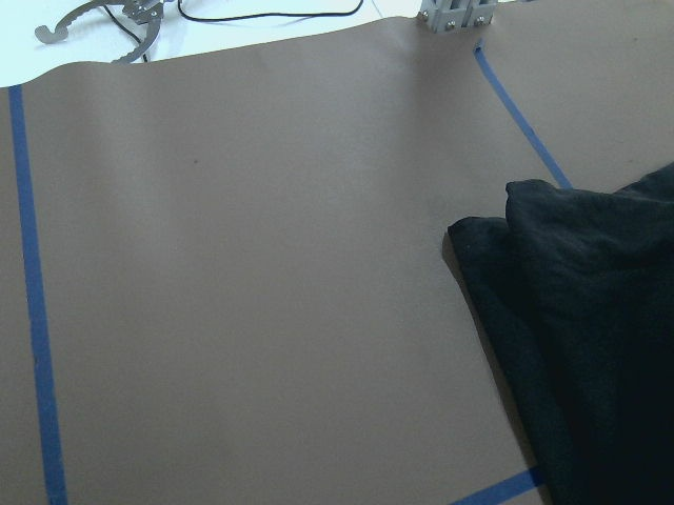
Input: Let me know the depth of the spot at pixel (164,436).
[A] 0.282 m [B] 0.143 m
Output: [A]
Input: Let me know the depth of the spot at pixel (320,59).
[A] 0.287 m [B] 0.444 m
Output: [B]
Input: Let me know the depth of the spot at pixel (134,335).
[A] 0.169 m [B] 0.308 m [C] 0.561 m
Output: [B]
